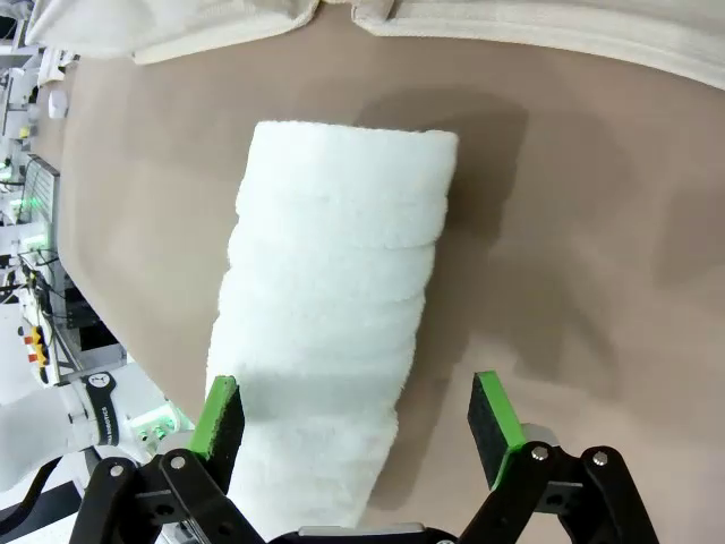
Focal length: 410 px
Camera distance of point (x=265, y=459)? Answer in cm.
15.1 cm.
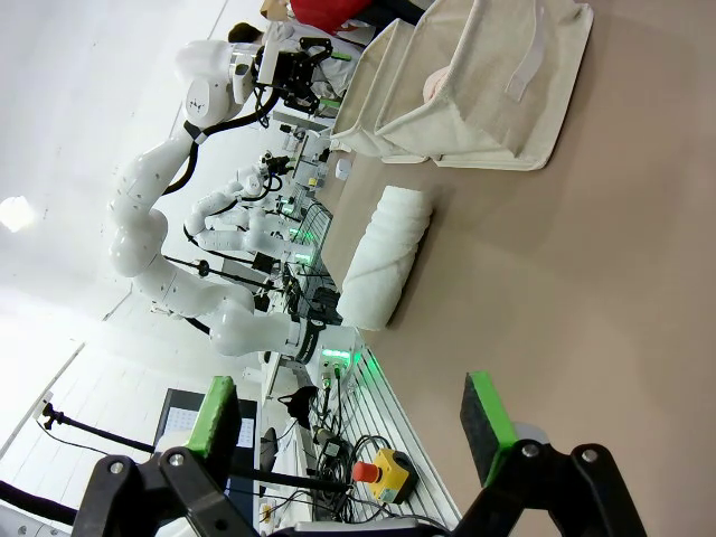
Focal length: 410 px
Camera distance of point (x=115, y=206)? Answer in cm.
72.3 cm.
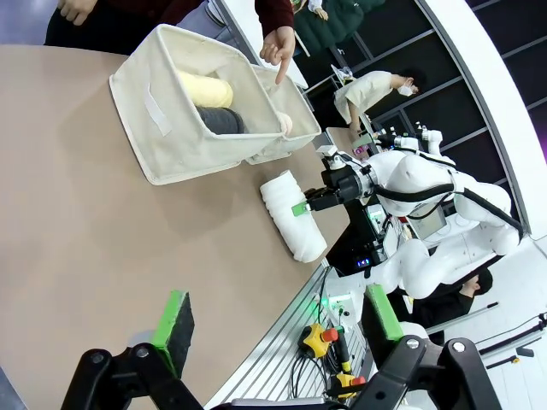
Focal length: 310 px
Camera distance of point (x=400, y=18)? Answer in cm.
382.6 cm.
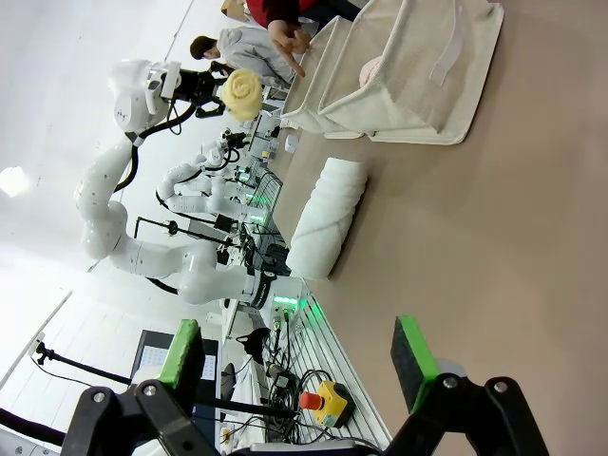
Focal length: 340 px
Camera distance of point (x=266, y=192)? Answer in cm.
249.5 cm.
